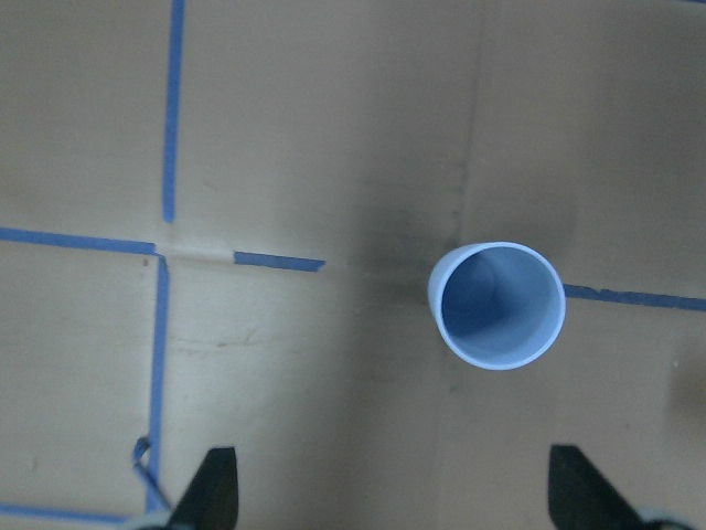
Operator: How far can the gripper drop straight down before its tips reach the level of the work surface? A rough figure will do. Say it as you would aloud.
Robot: two hundred fifty-six millimetres
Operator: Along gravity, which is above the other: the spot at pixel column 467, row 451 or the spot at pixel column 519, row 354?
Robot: the spot at pixel column 519, row 354
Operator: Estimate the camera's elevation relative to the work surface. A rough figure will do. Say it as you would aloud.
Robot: four hundred ten millimetres
